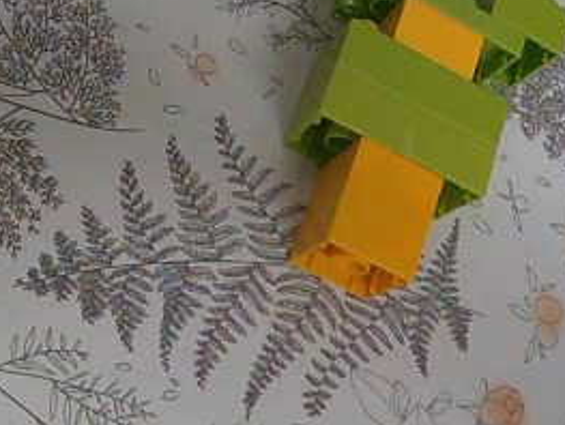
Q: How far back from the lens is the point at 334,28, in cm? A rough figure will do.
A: 32 centimetres
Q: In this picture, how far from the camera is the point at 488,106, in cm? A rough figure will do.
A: 29 centimetres
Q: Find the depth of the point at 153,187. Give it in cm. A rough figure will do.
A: 27 centimetres
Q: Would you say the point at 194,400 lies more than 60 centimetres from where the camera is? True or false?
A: False
